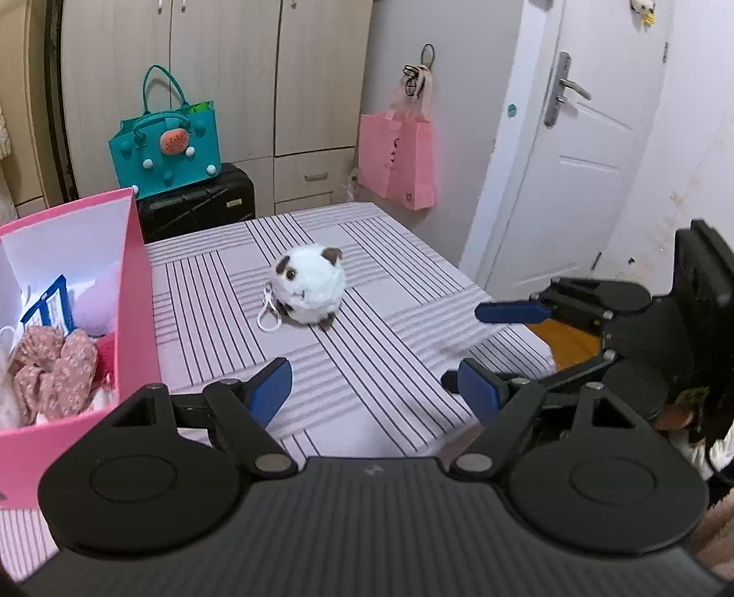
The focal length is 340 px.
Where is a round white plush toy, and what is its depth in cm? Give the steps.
Pixel: (310, 290)
Edges: (300, 246), (302, 325)
Span in the image = √((302 − 300)² + (325 − 246)²) = 79 px
Real span ≈ 7.4 cm
Distance from the camera = focal length × real span / span in the image = 340 × 7.4 / 79 = 31.8 cm
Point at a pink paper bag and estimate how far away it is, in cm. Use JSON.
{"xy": [399, 161], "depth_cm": 98.0}
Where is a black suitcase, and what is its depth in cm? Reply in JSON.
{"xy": [197, 207], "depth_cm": 83.8}
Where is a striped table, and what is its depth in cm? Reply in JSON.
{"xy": [376, 349], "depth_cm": 32.1}
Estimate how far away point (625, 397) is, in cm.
13.0
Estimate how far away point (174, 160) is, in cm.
75.3
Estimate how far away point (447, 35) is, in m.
0.756
